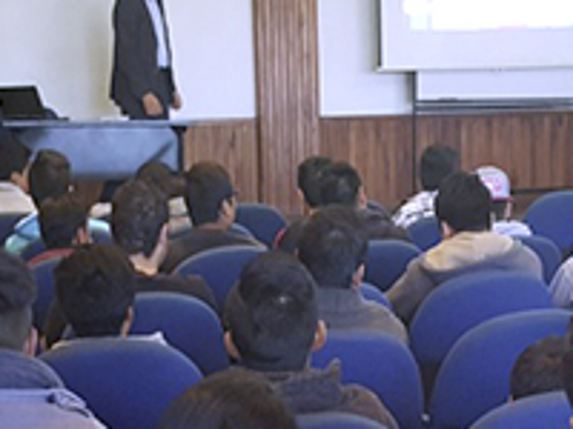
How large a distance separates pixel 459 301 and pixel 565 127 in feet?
25.6

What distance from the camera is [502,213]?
27.3 feet

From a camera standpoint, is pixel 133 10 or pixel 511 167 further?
pixel 511 167

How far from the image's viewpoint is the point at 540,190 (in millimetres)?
11235

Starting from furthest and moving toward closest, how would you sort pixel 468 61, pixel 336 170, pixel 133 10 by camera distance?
pixel 468 61
pixel 133 10
pixel 336 170

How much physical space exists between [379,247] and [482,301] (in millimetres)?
1205

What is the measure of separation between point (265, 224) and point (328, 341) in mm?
3222

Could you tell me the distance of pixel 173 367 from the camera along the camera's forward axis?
2.75 metres

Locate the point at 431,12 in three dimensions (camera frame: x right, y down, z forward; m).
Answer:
(1.25, -1.73, 10.54)

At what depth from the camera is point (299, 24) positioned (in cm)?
1054

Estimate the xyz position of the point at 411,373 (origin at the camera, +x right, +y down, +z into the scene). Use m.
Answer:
(0.32, 0.40, 3.11)

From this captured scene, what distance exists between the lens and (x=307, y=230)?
3536 millimetres

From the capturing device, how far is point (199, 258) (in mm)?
4400

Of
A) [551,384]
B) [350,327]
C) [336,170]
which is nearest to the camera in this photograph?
[551,384]

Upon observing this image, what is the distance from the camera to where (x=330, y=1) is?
1062 centimetres

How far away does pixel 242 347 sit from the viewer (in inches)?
104

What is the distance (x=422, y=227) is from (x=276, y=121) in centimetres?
487

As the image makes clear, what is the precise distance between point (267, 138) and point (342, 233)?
7.19m

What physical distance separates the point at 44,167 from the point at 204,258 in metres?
1.74

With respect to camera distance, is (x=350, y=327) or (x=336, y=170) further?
(x=336, y=170)

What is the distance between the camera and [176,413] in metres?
1.52

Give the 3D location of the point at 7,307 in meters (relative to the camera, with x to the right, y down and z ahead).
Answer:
(-0.57, 0.19, 2.60)
